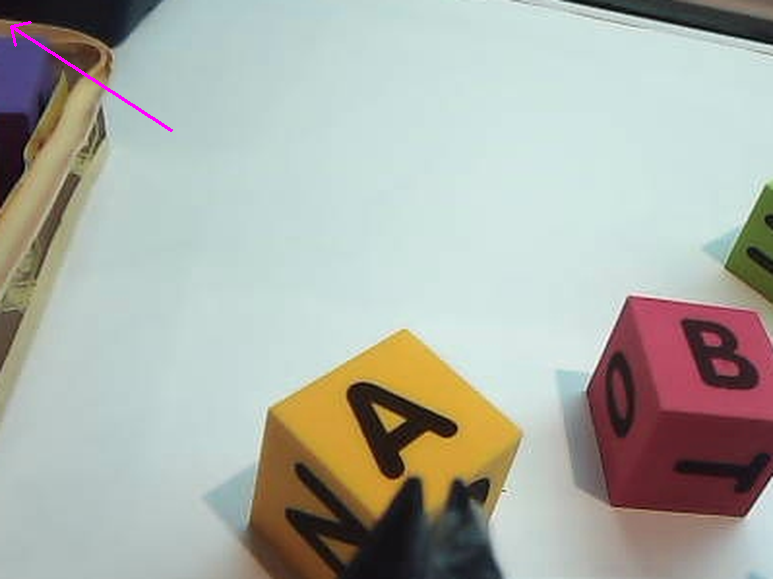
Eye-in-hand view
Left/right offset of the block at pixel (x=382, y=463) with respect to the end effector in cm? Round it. left: 3
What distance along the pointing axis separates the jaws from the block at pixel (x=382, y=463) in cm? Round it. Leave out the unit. 9
